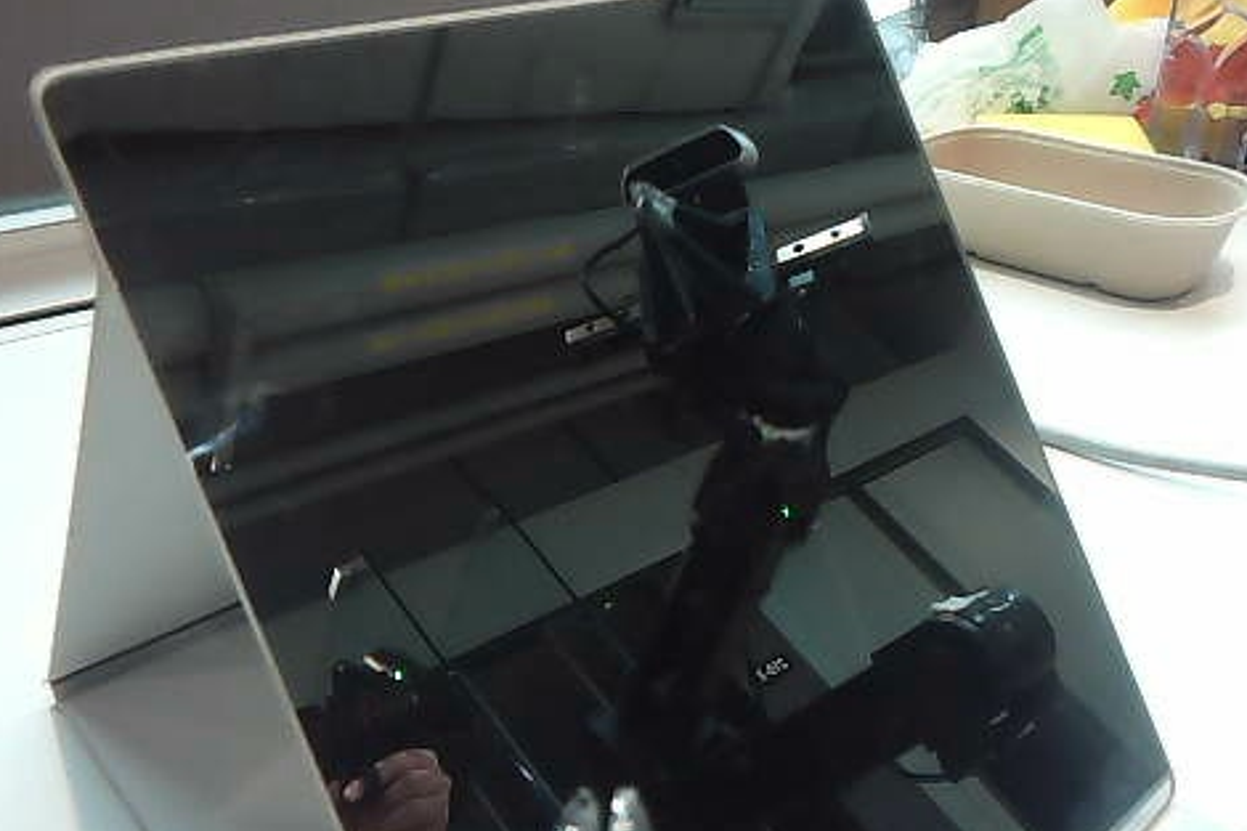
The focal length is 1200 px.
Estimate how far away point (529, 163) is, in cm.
26.3
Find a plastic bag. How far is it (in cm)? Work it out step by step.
Position in the image: (1059, 57)
Opposite edges: (914, 66), (1161, 37)
Size in pixels = √((1161 − 914)² + (66 − 37)²) = 249 px
True size ≈ 16.2 cm
Depth = focal length × true size / size in pixels = 1200 × 16.2 / 249 = 78.1 cm
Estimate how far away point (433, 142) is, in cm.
25.2
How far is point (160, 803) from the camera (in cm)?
30.3
